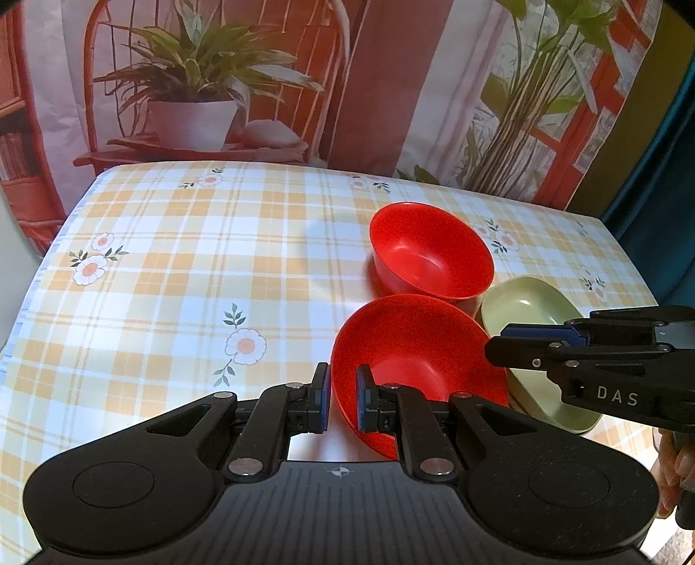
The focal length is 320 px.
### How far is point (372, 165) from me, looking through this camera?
51.4cm

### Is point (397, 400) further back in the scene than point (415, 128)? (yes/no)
no

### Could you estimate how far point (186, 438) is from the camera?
6.6cm

